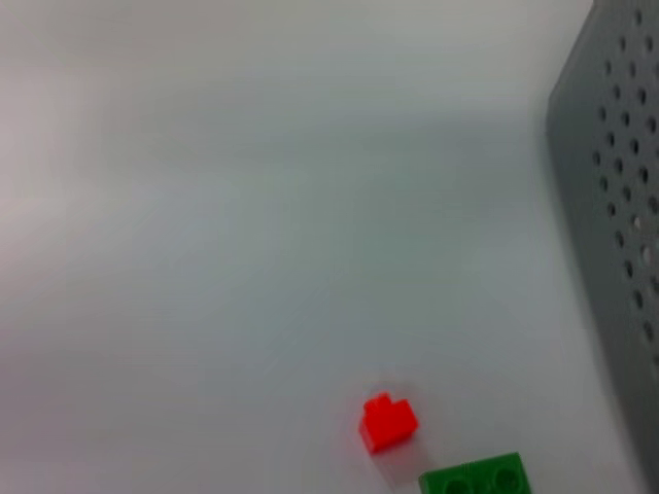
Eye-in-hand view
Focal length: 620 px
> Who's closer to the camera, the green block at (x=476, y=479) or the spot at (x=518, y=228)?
The green block at (x=476, y=479)
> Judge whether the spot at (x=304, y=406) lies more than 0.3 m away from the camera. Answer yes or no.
No
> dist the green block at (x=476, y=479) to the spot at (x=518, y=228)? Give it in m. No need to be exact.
About 0.10 m
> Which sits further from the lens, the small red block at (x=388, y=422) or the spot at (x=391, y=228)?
The spot at (x=391, y=228)
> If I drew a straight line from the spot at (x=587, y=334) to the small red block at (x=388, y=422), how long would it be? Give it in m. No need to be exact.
About 0.08 m
